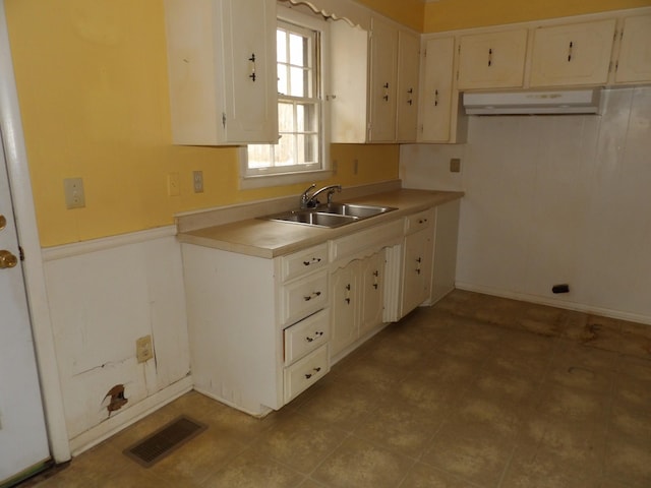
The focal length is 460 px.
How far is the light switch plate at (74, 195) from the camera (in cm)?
187.1
